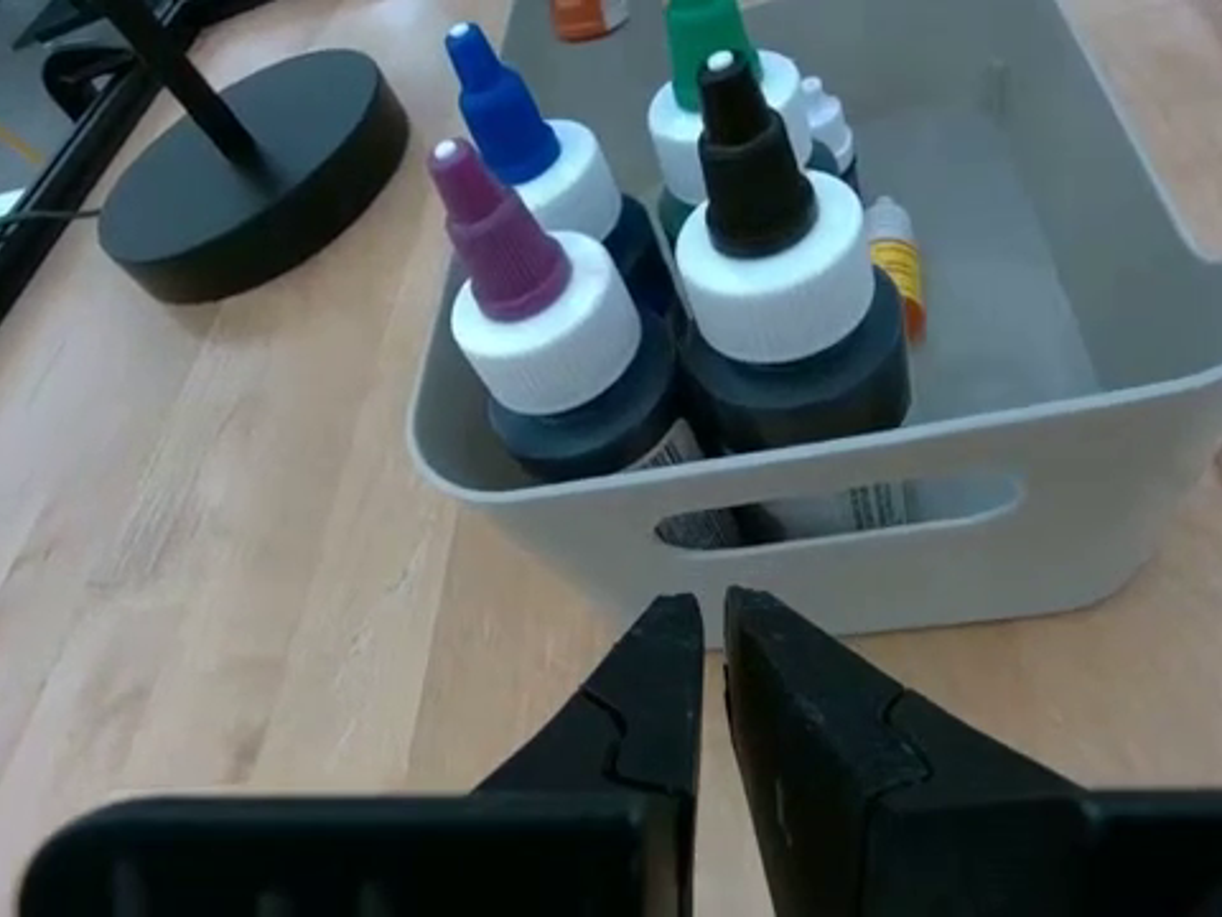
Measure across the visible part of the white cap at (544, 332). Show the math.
Real size ≈ 2.6 cm
Endpoints: (477, 372), (621, 287)
Size in pixels = sqrt((621 - 477)^2 + (372 - 287)^2) = 167 px
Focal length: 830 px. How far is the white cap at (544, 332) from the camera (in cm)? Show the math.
Depth = focal length * real size / size in pixels = 830 * 2.6 / 167 = 12.9 cm
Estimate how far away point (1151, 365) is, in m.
0.164
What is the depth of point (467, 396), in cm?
16.3
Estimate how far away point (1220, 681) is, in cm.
15.3
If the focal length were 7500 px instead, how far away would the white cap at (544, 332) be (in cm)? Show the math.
Depth = focal length * real size / size in pixels = 7500 * 2.6 / 167 = 116.8 cm
